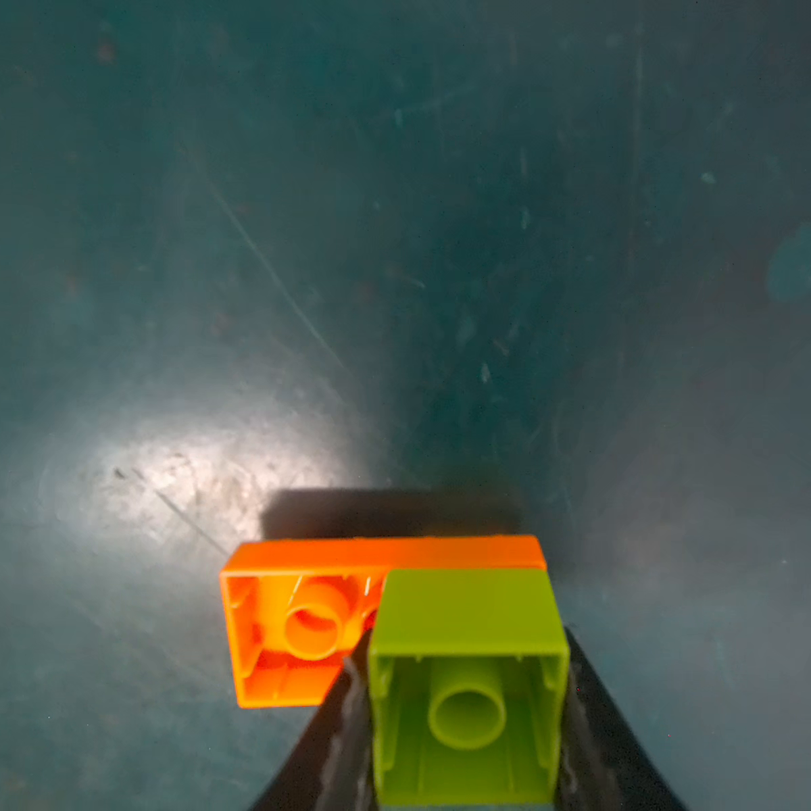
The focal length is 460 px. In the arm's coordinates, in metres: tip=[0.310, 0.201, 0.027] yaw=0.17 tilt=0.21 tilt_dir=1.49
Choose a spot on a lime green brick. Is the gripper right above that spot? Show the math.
Lime green brick: at (466, 609)
Spot straight below the gripper: (459, 655)
Error right in the picture ≈ 0.000 m
Error up in the picture ≈ 0.018 m
Picture right, in the arm's axes = (cos(yaw), sin(yaw)) = (cos(0.17), sin(0.17)) = (0.986, 0.169)
Picture up, in the arm's axes = (-sin(yaw), cos(yaw)) = (-0.169, 0.986)
Move = error right × picture right + error up × picture up = 0.000 × (0.986, 0.169) + 0.018 × (-0.169, 0.986) = (-0.003, 0.018) m
New position = tip + move = (0.310, 0.201) + (-0.003, 0.018) = (0.307, 0.219) m
Length of the move = √((-0.003)² + 0.018²) = 0.018 m
Lined up (within 0.02 m)? 0.018 < 0.02, so yes
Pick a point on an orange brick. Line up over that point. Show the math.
Orange brick: at (301, 626)
Spot straight below the gripper: (459, 655)
Error right in the picture ≈ -0.034 m
Error up in the picture ≈ 0.003 m
Picture right, in the arm's axes = (cos(yaw), sin(yaw)) = (cos(0.17), sin(0.17)) = (0.986, 0.169)
Picture up, in the arm's axes = (-sin(yaw), cos(yaw)) = (-0.169, 0.986)
Move = error right × picture right + error up × picture up = -0.034 × (0.986, 0.169) + 0.003 × (-0.169, 0.986) = (-0.034, -0.003) m
New position = tip + move = (0.310, 0.201) + (-0.034, -0.003) = (0.276, 0.198) m
Length of the move = √((-0.034)² + (-0.003)²) = 0.034 m
Lined up already (within 0.02 m)? 0.034 ≥ 0.02, so no
